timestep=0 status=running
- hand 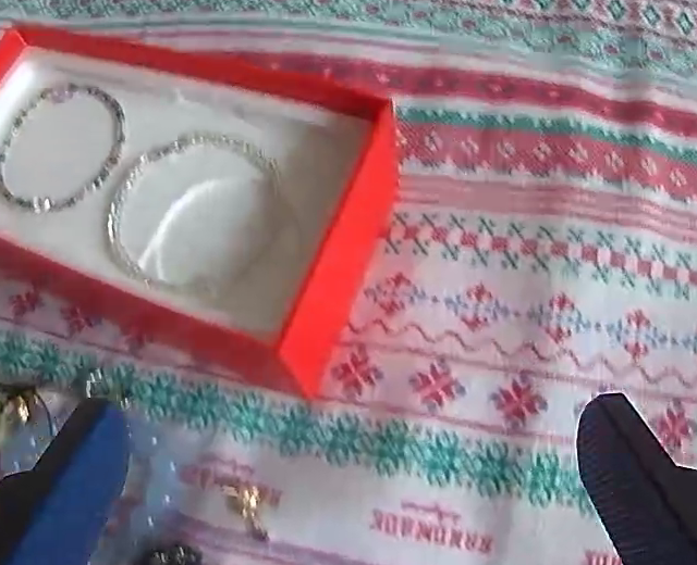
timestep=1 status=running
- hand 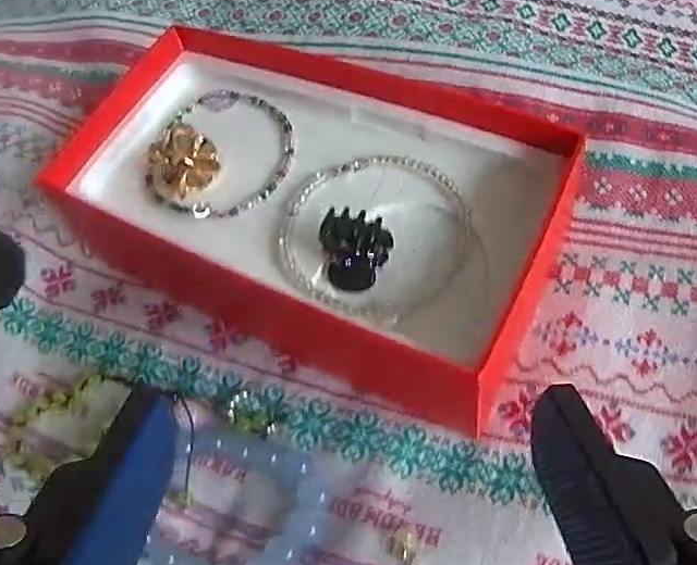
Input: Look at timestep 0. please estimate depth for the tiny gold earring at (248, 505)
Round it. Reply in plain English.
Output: The camera is 22 centimetres from the tiny gold earring at (248, 505).
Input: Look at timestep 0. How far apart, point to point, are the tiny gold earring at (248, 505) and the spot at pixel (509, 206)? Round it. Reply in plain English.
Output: Looks like 14 centimetres.
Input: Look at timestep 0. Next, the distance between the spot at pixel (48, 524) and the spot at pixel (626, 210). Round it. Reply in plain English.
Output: roughly 22 centimetres
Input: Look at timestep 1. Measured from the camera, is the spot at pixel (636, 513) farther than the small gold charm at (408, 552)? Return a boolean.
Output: False
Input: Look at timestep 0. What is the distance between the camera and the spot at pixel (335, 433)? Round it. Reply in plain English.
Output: Approximately 23 centimetres.
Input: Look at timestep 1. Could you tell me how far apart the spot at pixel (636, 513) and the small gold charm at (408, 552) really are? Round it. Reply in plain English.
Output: My estimate is 13 centimetres.
